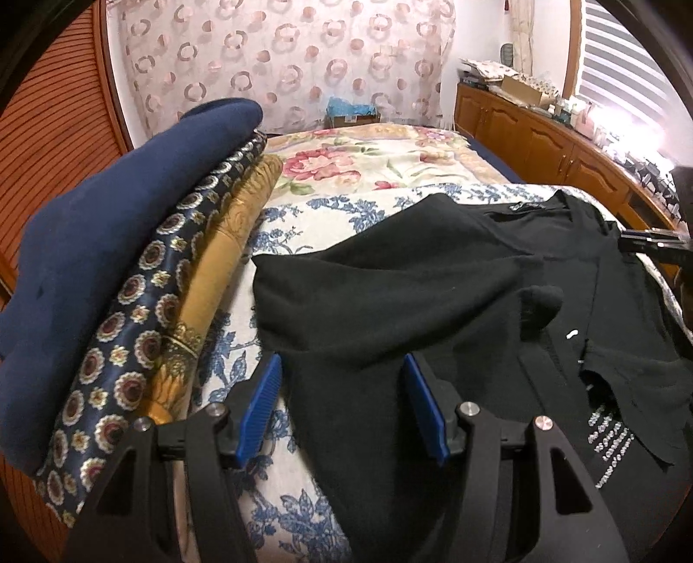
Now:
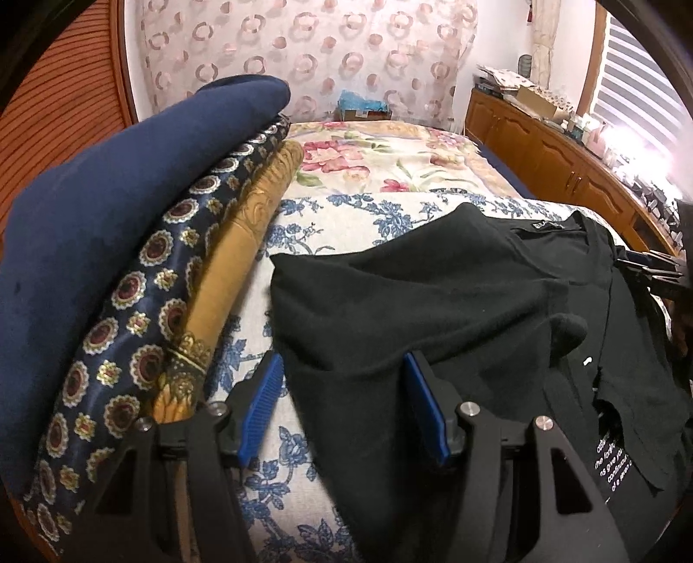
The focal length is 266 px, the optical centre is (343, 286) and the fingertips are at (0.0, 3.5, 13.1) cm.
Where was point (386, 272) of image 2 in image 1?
[358, 263]
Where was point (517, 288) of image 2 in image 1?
[489, 266]
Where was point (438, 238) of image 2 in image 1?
[407, 228]
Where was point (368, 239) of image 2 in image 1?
[344, 236]
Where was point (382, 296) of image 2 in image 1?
[355, 284]
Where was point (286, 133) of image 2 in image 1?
[263, 147]
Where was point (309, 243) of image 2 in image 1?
[290, 244]
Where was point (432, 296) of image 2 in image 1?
[403, 281]
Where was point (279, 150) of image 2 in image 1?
[257, 164]
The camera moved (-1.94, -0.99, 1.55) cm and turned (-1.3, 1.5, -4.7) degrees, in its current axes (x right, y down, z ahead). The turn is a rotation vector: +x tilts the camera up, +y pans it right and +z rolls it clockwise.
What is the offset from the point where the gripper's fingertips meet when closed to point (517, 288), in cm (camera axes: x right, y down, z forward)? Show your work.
In image 1: (489, 266)
Lens distortion: too large to triangulate
Depth by eye ≈ 14.3 cm
Right of the camera ≈ 11.1 cm
Down from the camera ≈ 0.1 cm
From the fingertips = (right, down, depth) - fingertips = (11.1, 0.1, 14.3) - (0.0, 3.5, 13.1) = (11.1, -3.4, 1.2) cm
Between the fingers? no
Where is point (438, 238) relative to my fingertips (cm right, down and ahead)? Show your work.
In image 1: (407, 228)
Lens distortion: too large to triangulate
Depth by eye ≈ 15.6 cm
Right of the camera ≈ 5.9 cm
Down from the camera ≈ -3.0 cm
From the fingertips = (right, down, depth) - fingertips = (5.9, -3.0, 15.6) - (0.0, 3.5, 13.1) = (5.9, -6.5, 2.5) cm
Between the fingers? no
